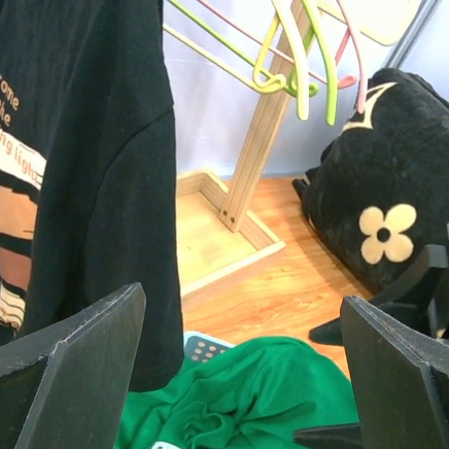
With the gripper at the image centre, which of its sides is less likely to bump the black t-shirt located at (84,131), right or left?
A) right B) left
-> A
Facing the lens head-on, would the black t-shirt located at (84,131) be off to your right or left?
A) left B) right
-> B
